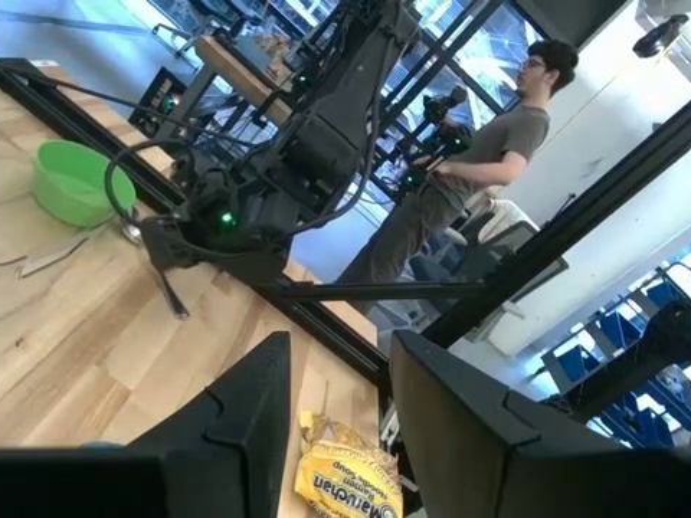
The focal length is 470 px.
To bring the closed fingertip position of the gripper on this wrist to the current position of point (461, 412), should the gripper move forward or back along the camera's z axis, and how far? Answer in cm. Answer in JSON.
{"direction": "back", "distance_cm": 3.9}

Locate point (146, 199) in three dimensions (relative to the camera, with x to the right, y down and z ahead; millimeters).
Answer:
(-295, -88, 665)

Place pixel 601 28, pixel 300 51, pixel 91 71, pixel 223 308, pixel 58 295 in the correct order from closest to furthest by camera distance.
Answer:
pixel 58 295 < pixel 223 308 < pixel 300 51 < pixel 91 71 < pixel 601 28

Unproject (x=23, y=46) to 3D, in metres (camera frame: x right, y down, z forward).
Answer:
(-1.838, -1.216, 2.501)

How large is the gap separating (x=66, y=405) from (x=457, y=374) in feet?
1.282

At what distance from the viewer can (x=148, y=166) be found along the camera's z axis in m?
0.712

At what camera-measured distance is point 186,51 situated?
4229mm

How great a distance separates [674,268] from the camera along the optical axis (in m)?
4.180

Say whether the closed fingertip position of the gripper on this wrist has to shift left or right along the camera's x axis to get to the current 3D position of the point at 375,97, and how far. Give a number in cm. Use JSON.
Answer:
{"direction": "right", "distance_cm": 2.8}

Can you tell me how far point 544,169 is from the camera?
418.4cm

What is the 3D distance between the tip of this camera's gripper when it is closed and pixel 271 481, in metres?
0.042

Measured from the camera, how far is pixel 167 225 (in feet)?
1.457

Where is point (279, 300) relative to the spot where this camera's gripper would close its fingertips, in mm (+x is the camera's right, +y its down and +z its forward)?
(-103, 43, 606)

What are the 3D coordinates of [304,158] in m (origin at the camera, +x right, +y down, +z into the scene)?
(-0.039, -0.092, 0.429)

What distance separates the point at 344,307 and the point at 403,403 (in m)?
0.800

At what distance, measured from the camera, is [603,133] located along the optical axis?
158.97 inches

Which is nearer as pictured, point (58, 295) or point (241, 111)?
point (58, 295)

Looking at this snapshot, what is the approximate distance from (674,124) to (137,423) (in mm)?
685

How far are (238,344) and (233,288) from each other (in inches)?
4.43

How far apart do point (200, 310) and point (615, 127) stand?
14.229ft

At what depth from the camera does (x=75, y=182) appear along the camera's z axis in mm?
557

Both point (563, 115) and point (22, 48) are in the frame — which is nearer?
point (22, 48)

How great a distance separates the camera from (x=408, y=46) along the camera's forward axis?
0.514m

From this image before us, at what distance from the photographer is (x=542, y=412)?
6.8 centimetres

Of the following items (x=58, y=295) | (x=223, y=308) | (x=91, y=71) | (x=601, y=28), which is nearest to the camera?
(x=58, y=295)

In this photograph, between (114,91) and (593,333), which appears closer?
(114,91)

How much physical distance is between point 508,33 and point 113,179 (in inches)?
155.98
